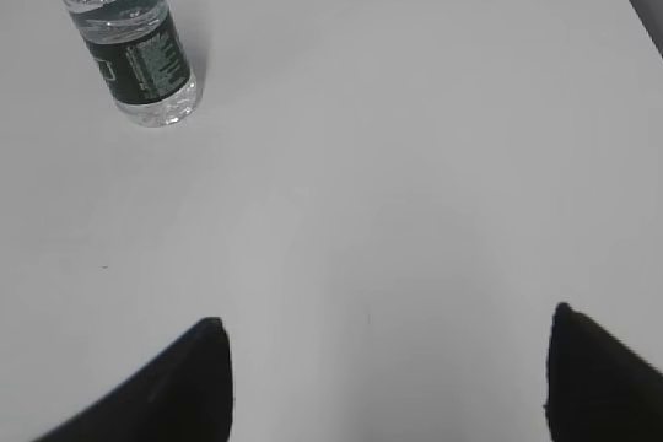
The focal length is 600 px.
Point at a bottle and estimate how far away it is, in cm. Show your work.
Pixel: (133, 44)
Edge pixels: (86, 47), (172, 15)
Size in the image = √((172 − 86)² + (47 − 15)²) = 92 px
True size ≈ 5.9 cm
Depth = focal length × true size / size in the image = 600 × 5.9 / 92 = 38.5 cm
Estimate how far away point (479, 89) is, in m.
0.481
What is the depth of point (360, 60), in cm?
50.1
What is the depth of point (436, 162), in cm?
43.7
